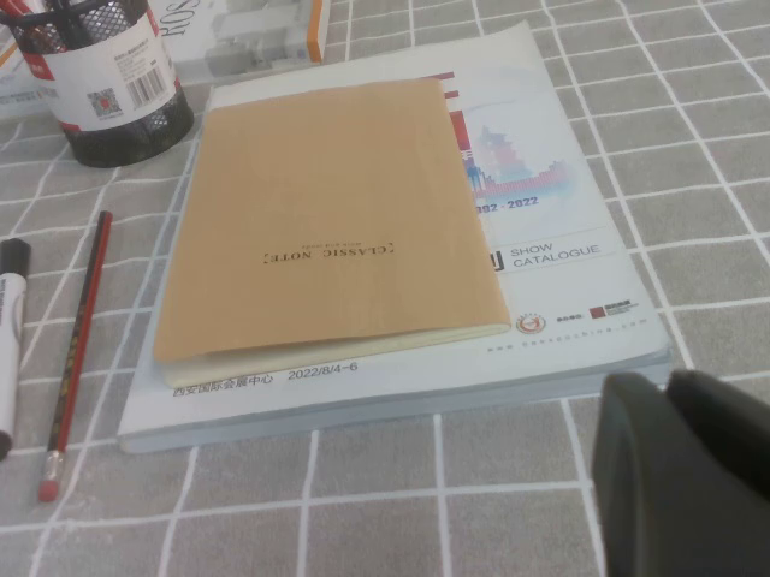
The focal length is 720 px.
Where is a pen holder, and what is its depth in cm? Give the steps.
Location: (98, 59)
Edge pixels: (44, 97), (164, 48)
Apparent size = sqrt((164 - 44)**2 + (97 - 48)**2) = 130 px
Actual size ~ 7.8 cm
Depth = focal length * actual size / apparent size = 720 * 7.8 / 130 = 43.2 cm
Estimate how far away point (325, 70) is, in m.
0.477
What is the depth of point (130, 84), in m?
0.438
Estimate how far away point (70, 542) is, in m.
0.265
